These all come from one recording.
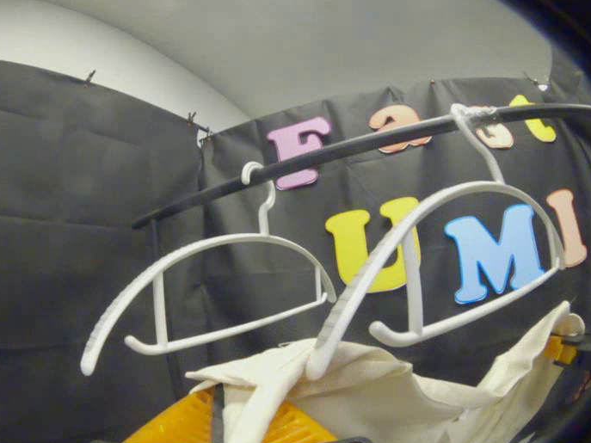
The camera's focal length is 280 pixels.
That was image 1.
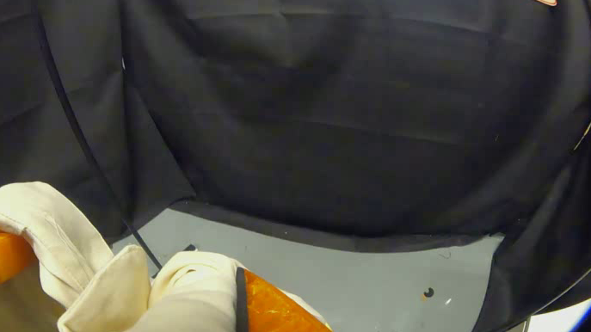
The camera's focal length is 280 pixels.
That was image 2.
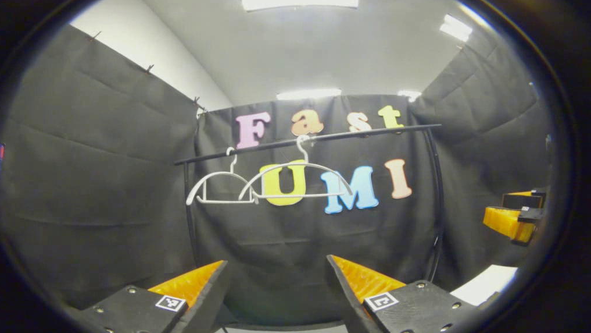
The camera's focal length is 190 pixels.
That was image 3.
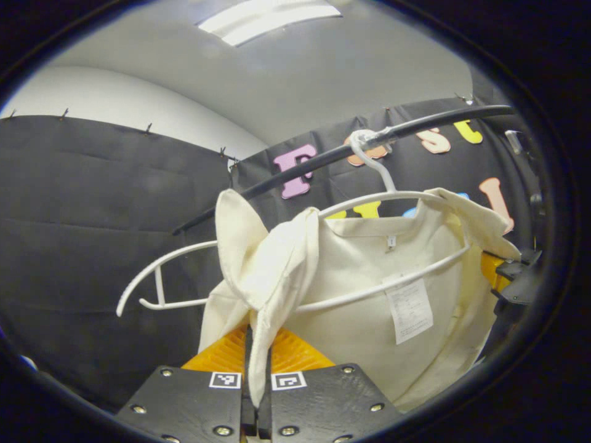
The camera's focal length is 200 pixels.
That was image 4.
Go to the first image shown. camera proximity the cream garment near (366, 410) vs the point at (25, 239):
the cream garment near (366, 410)
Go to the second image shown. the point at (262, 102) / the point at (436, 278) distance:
34 inches
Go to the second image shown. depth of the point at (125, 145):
32 inches
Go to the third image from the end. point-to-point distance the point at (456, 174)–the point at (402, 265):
15 inches
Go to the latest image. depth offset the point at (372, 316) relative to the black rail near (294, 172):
-4 inches
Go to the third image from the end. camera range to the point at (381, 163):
30 inches
